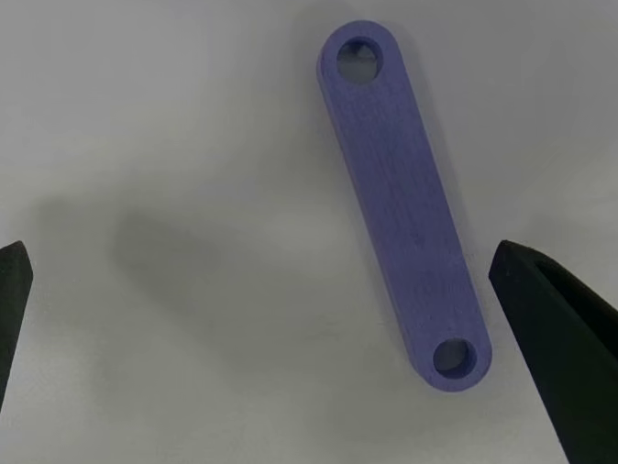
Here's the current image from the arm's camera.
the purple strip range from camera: 5.2 in.
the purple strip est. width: 0.7 in.
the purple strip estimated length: 3.4 in.
